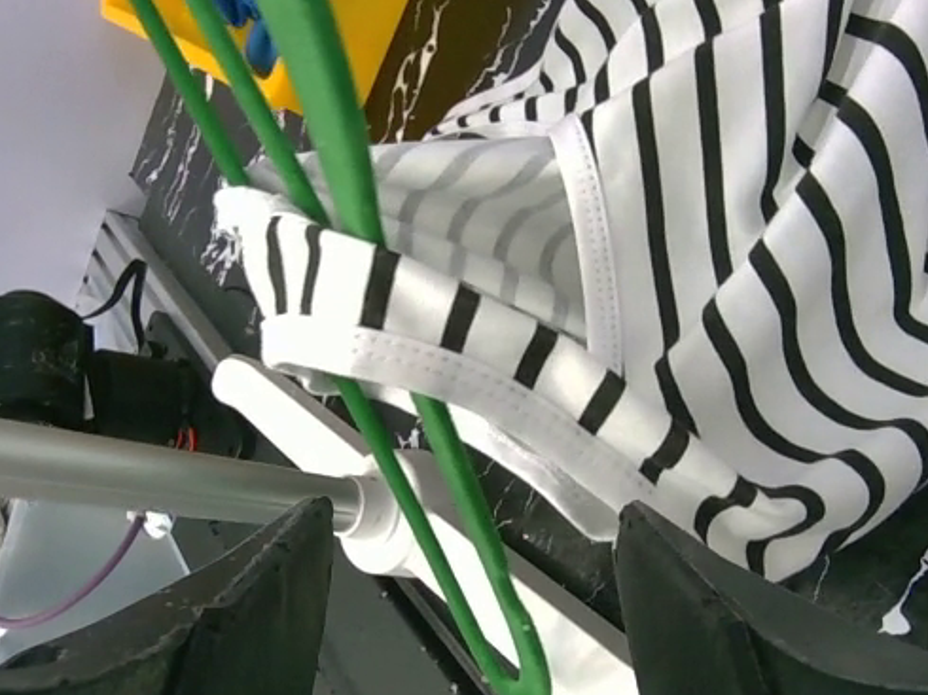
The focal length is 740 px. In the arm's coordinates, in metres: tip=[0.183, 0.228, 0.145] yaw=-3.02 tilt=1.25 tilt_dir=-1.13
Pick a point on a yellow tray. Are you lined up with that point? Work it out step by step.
Yellow tray: at (362, 0)
Going straight down, the gripper lands at: (750, 551)
Gap right in the image: about -0.161 m
Gap up in the image: about 0.298 m
Image right, in the arm's axes = (cos(yaw), sin(yaw)) = (cos(-3.02), sin(-3.02)) = (-0.993, -0.121)
Image up, in the arm's axes = (-sin(yaw), cos(yaw)) = (0.121, -0.993)
Move = gap right * image right + gap up * image up = -0.161 * (-0.993, -0.121) + 0.298 * (0.121, -0.993) = (0.196, -0.276) m
Target = tip + move = (0.183, 0.228) + (0.196, -0.276) = (0.379, -0.048) m
Distance to move = sqrt(0.196^2 + (-0.276)^2) = 0.339 m
Lined up (within 0.02 m)? 0.339 >= 0.02, so no
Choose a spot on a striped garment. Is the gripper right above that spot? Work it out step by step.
Striped garment: at (703, 355)
Going straight down, the gripper lands at: (750, 551)
Gap right in the image: about 0.019 m (measured parallel to the ground, though from here the point appears left of the landing spot)
Gap up in the image: about 0.048 m
Image right, in the arm's axes = (cos(yaw), sin(yaw)) = (cos(-3.02), sin(-3.02)) = (-0.993, -0.121)
Image up, in the arm's axes = (-sin(yaw), cos(yaw)) = (0.121, -0.993)
Move = gap right * image right + gap up * image up = 0.019 * (-0.993, -0.121) + 0.048 * (0.121, -0.993) = (-0.013, -0.050) m
Target = tip + move = (0.183, 0.228) + (-0.013, -0.050) = (0.170, 0.178) m
Distance to move = sqrt((-0.013)^2 + (-0.050)^2) = 0.052 m
Lined up (within 0.02 m)? 0.052 >= 0.02, so no
